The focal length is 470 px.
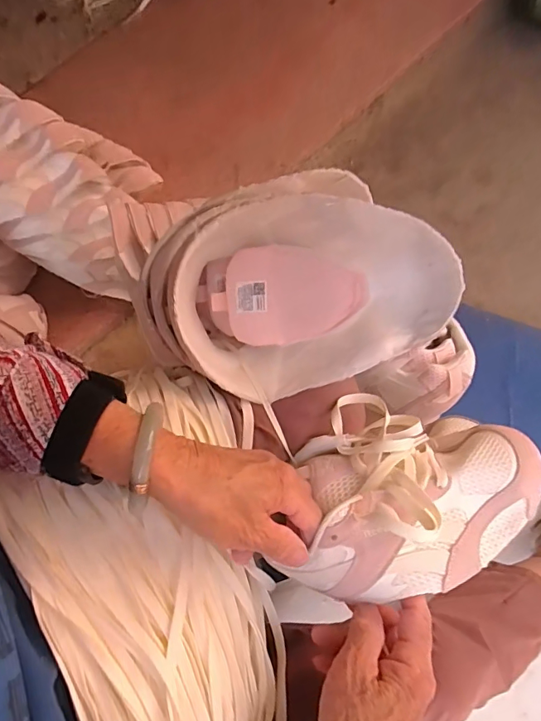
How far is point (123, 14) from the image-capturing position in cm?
110.2

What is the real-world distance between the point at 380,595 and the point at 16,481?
263 millimetres

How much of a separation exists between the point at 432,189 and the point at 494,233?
0.135 meters

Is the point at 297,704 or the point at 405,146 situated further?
the point at 405,146

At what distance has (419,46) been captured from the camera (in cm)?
107.2

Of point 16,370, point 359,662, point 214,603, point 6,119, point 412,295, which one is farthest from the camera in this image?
point 6,119

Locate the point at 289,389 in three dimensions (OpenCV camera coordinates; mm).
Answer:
(15, 26, 385)

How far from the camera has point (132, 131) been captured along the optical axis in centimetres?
90.7

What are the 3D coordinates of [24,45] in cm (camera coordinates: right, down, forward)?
(-54.9, -68.8, 111.5)

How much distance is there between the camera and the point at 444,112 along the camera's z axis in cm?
96.6

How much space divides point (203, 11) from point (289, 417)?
102.7 centimetres

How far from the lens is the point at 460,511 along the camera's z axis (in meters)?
0.331

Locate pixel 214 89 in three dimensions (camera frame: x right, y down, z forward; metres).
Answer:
(-0.111, -0.504, 0.965)

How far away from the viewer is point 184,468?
0.842 feet

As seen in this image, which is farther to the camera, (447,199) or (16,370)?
(447,199)

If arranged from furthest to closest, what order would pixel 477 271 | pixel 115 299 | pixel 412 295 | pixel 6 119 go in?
pixel 477 271, pixel 115 299, pixel 6 119, pixel 412 295

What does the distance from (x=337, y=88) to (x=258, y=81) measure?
0.504 ft

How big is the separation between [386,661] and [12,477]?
0.278 meters

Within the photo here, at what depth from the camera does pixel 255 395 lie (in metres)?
0.391

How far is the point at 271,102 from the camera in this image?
3.239 ft

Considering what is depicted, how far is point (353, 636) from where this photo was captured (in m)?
0.291

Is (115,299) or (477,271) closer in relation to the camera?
(115,299)

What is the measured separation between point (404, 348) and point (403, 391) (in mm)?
176
